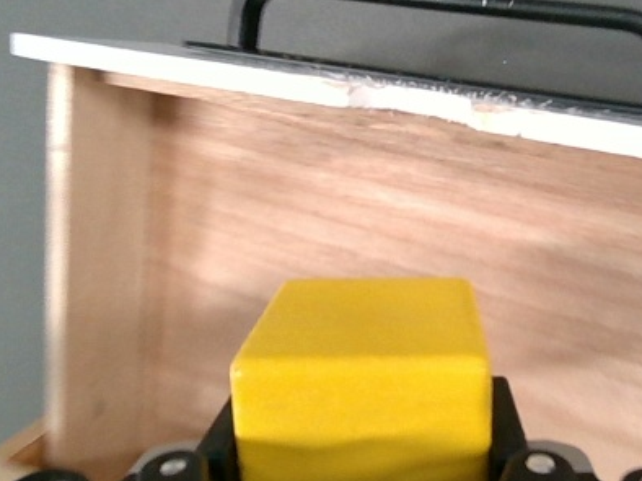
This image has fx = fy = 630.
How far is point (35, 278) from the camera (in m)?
0.50
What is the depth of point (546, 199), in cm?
26.9
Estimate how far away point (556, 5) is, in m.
0.22
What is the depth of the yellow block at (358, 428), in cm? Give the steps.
True size ≈ 4.8 cm
Edge pixels: (235, 428), (489, 428)
Size in the image = 489 − 235 = 254 px
Distance from the camera = focal length × true size ÷ size in the image = 630 × 4.8 ÷ 254 = 11.9 cm
